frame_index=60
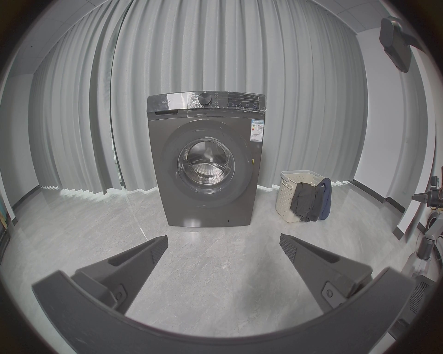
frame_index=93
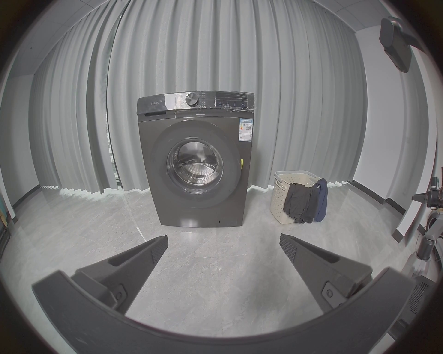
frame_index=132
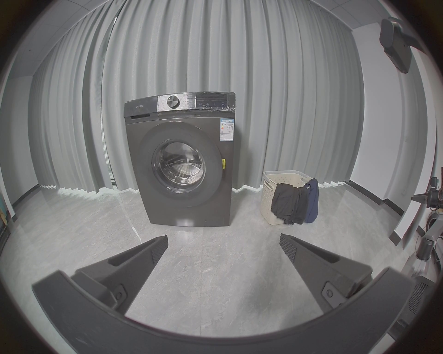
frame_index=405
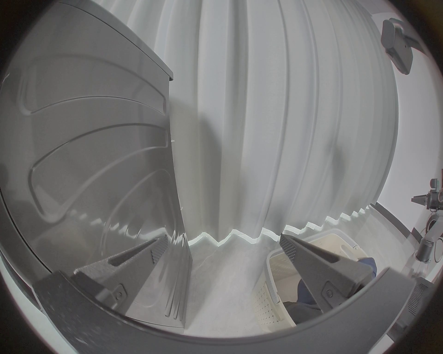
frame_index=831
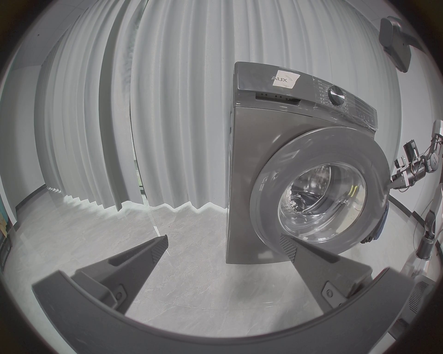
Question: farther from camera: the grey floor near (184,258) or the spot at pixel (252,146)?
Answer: the grey floor near (184,258)

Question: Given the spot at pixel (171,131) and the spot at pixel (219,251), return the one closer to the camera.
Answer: the spot at pixel (219,251)

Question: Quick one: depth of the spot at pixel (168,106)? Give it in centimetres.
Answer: roughly 72.1 centimeters

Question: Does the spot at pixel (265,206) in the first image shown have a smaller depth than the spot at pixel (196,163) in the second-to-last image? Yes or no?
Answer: no

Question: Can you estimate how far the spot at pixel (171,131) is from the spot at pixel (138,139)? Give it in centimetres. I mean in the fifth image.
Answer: roughly 26.5 centimeters

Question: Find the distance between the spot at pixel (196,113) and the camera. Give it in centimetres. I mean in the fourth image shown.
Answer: roughly 47.1 centimeters

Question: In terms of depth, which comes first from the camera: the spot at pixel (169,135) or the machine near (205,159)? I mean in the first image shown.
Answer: the spot at pixel (169,135)

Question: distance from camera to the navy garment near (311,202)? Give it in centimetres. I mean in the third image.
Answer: roughly 74.1 centimeters

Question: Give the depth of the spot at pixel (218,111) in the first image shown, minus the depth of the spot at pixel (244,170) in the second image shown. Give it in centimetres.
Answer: -13.3 centimeters

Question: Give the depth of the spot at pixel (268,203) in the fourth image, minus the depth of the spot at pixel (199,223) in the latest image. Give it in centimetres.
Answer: -24.5 centimeters

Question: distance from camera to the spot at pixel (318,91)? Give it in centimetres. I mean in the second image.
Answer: roughly 92.1 centimeters

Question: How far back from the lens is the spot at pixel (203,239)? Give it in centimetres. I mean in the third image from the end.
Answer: roughly 73.9 centimeters

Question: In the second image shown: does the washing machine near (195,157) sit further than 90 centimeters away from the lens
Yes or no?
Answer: no

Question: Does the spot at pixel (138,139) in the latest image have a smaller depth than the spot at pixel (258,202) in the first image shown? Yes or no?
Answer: yes

